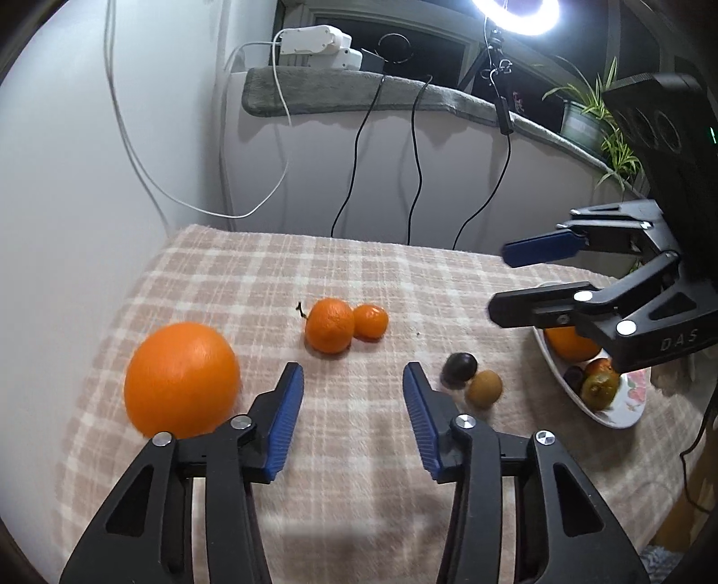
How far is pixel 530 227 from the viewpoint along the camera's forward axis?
0.49m

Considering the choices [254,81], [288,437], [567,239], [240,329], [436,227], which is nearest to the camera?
[288,437]

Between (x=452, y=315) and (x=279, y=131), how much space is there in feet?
1.19

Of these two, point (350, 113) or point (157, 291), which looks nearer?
point (157, 291)

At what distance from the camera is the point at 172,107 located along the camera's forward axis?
0.21 meters

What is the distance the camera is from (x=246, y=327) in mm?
198

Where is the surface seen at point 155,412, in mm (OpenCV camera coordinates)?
(-93, 53, 97)

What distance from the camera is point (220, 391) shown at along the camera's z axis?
0.12 m

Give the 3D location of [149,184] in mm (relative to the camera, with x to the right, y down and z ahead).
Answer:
(-213, -120, 212)

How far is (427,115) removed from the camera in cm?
35.1

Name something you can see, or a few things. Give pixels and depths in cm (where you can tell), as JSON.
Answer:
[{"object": "stem", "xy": [300, 309], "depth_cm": 21.6}, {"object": "potted plant", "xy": [593, 116]}, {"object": "floral plate", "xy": [626, 411]}, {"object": "cloth-covered table", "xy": [359, 269], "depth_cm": 26.3}, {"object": "brown kiwi-like fruit", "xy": [484, 387], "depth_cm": 16.3}, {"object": "ring light", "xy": [516, 13]}]

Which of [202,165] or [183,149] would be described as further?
[202,165]

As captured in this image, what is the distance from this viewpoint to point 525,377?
0.634ft

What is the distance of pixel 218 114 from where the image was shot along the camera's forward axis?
0.32 meters

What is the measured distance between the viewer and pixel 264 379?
17.0 cm

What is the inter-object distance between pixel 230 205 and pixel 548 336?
50.6 centimetres

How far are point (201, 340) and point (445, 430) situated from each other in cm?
12.0

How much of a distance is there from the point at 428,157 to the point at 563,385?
39.1 centimetres
